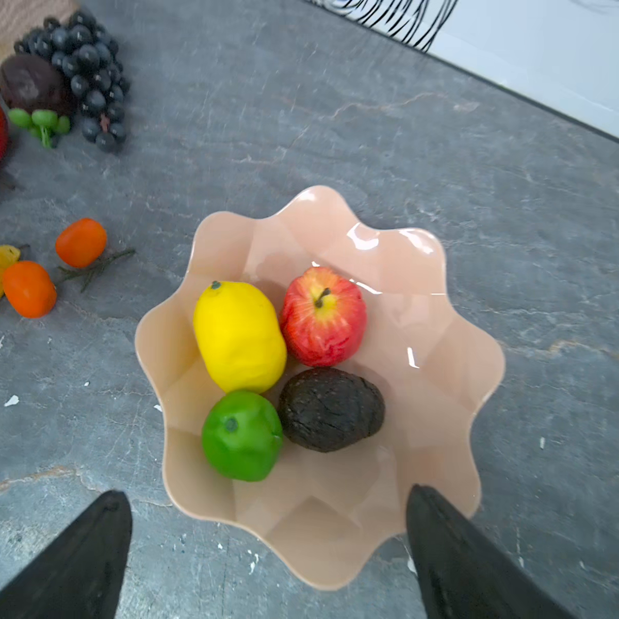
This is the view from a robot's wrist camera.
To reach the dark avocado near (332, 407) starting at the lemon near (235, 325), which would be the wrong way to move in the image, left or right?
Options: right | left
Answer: left
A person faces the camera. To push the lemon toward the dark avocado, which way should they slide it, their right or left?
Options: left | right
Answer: left
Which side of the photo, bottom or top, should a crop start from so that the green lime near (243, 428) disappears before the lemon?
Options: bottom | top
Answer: bottom
